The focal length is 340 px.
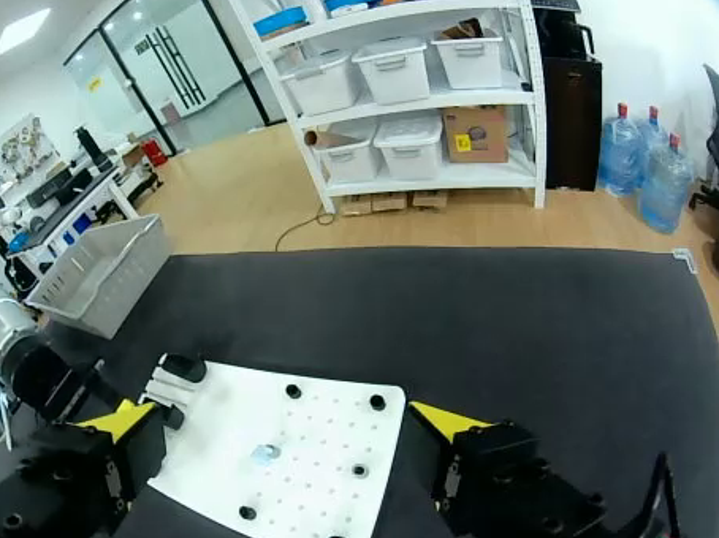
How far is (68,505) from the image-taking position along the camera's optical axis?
34mm

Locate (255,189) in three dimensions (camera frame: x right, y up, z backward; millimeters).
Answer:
(-763, 615, -2398)

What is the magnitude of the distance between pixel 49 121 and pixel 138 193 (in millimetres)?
2274

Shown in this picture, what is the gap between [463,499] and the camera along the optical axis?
0.064 meters

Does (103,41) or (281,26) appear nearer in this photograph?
(281,26)

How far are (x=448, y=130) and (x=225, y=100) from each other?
3028 millimetres

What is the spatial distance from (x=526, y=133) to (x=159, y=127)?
172.97 inches

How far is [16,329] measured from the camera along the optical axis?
0.205 m

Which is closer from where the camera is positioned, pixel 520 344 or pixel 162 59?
pixel 520 344

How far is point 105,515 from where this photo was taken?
45 millimetres

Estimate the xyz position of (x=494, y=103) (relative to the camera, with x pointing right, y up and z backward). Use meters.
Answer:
(0.610, 0.705, -1.235)

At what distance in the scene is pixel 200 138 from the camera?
12.564 ft

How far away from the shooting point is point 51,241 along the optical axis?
1.155 meters

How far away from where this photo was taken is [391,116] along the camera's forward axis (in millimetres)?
1652

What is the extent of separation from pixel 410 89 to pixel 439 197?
1.969 feet

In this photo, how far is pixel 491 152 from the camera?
5.020 feet

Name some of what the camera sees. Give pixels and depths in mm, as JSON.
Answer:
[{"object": "board", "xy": [314, 445], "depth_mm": 251}]

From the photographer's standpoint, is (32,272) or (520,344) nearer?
(520,344)
